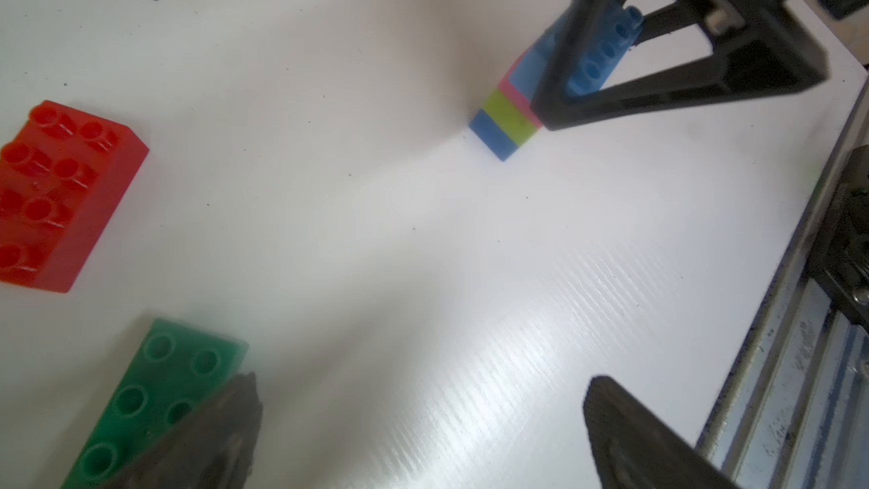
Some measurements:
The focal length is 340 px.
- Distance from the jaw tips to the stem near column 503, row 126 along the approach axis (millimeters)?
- 122 millimeters
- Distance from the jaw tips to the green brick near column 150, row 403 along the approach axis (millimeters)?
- 10 millimeters
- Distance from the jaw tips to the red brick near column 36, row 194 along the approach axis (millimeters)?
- 49 millimeters
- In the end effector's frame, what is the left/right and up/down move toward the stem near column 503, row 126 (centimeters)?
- 4.5 centimeters right, 3.9 centimeters up
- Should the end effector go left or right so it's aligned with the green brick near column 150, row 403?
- left
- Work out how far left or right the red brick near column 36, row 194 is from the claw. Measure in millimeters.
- 141 millimeters left
